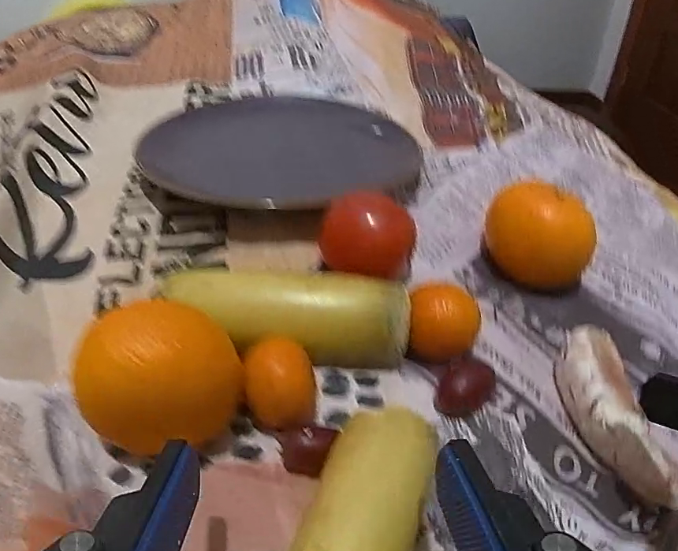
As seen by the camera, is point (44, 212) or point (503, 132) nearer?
point (44, 212)

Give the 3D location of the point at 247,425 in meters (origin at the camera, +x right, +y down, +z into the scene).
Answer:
(-0.037, 0.060, 0.185)

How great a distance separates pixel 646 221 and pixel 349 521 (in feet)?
1.12

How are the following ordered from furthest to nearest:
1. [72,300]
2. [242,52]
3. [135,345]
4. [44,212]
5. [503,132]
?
[242,52] → [503,132] → [44,212] → [72,300] → [135,345]

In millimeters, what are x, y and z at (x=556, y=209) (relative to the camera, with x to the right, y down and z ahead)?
(119, -38, 247)

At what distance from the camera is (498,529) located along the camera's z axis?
0.07 meters

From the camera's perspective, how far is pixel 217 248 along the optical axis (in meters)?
0.26

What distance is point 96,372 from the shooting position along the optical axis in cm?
14.4

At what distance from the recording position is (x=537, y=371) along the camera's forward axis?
0.21 metres

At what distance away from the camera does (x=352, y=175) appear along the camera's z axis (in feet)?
1.03

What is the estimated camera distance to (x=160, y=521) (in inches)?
3.05

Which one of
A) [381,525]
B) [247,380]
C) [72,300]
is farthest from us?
[72,300]

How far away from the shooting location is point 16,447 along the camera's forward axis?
15.3cm

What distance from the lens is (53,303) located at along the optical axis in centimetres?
22.4

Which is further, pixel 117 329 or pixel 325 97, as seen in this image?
pixel 325 97

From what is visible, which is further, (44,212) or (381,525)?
(44,212)

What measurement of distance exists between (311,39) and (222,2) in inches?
7.29

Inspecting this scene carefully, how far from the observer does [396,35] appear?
20.16 inches

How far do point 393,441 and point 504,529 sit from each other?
0.250ft

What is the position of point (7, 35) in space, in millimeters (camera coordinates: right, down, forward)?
(-867, -676, 957)

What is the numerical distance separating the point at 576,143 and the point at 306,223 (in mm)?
285

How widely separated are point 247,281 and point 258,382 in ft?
0.16

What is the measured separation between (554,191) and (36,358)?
0.944 ft
